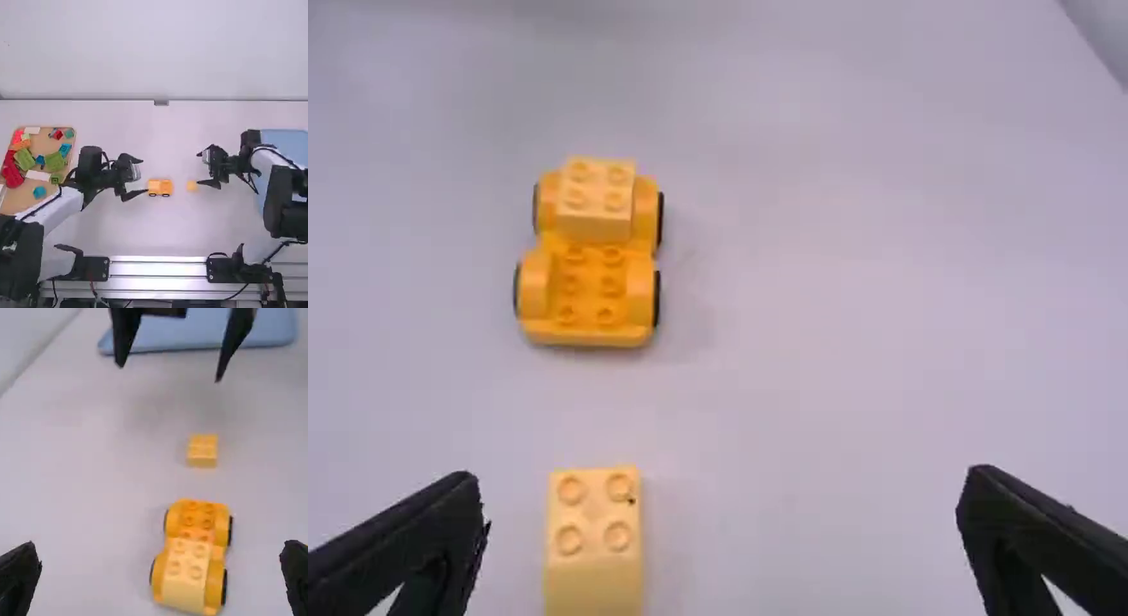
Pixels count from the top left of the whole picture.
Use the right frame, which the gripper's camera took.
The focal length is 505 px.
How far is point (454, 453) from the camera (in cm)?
19.7
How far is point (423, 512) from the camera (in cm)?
7.8
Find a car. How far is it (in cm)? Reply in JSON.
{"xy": [591, 256], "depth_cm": 22.7}
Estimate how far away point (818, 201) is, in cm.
29.9
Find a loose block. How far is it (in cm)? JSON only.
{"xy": [593, 539], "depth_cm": 16.7}
